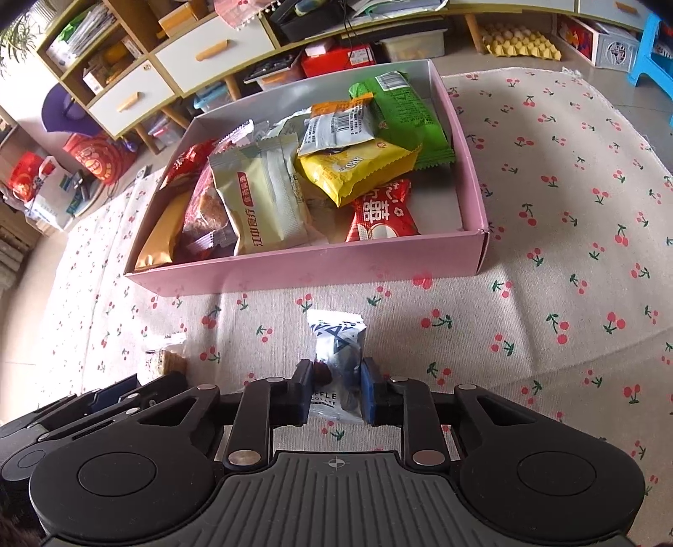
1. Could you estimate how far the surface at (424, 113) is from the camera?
About 187 millimeters from the camera.
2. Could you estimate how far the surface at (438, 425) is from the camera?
About 68 millimeters from the camera.
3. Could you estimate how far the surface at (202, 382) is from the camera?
About 198 millimeters from the camera.
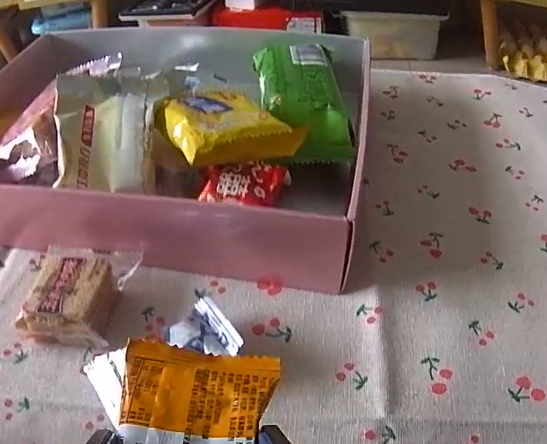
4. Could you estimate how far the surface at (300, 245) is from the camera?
About 238 millimeters from the camera.
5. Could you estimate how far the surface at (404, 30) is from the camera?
About 1103 millimeters from the camera.
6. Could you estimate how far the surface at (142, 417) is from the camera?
About 128 millimeters from the camera.
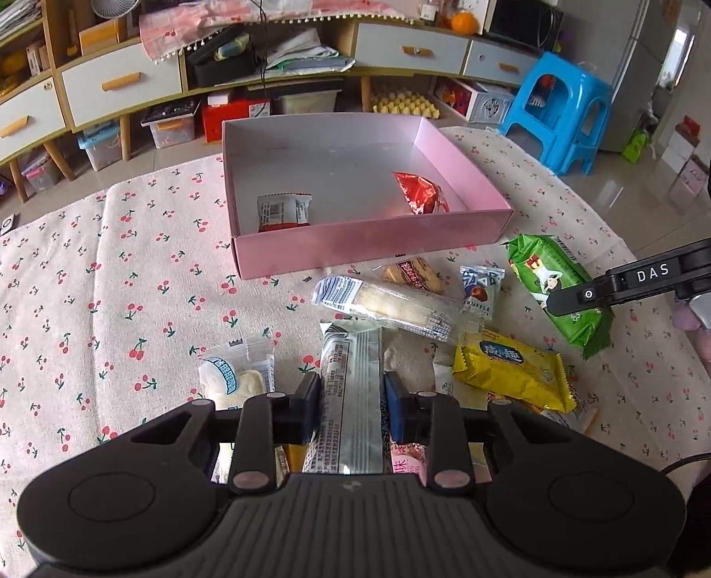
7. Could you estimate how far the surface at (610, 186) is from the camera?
About 1265 millimeters from the camera.
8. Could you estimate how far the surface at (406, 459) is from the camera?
About 157 millimeters from the camera.
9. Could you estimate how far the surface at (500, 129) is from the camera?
About 1304 millimeters from the camera.
